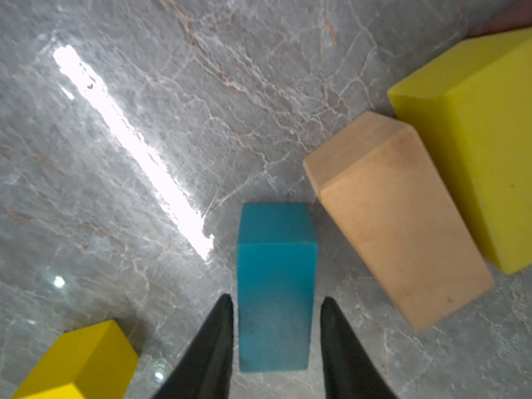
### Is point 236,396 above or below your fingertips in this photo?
below

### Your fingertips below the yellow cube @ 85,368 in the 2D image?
no

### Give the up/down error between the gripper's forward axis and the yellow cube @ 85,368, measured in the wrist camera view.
down by 1.3 cm

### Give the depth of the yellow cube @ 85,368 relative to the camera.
approx. 9.1 cm

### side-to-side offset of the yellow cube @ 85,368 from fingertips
left by 6.8 cm

